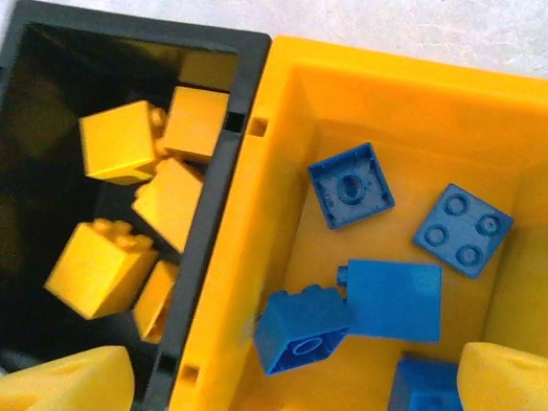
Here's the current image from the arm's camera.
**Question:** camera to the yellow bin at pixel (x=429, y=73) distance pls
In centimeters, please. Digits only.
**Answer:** 13.4

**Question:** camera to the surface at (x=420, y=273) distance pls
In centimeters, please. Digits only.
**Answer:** 16.7

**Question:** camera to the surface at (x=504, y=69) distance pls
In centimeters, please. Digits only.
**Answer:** 20.2

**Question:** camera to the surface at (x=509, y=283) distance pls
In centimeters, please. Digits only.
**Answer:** 16.7

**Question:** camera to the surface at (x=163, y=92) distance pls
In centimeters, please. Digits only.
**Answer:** 23.2

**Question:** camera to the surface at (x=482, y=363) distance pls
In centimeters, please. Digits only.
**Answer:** 8.0

